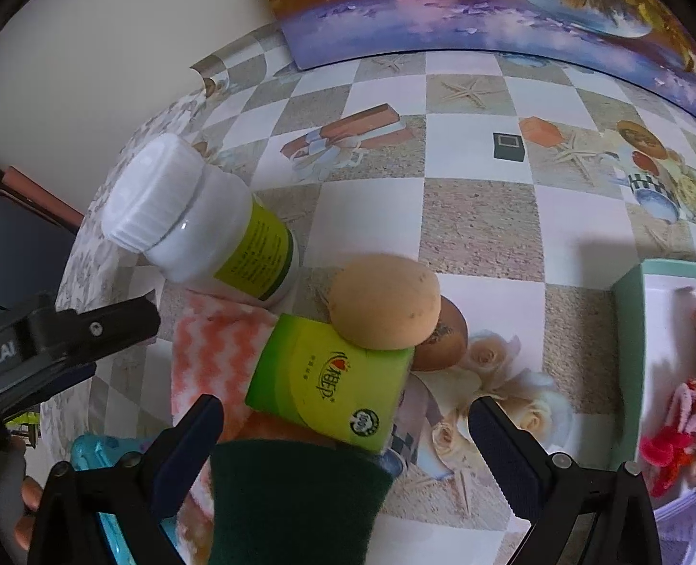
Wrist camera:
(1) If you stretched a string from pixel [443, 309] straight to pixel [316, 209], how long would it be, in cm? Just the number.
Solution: 9.9
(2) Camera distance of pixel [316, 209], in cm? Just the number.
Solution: 18.1
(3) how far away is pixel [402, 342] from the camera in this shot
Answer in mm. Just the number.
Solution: 111
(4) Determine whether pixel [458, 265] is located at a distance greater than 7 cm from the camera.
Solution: yes
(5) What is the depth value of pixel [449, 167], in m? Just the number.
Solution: 0.160
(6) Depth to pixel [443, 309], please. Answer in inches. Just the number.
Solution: 5.3
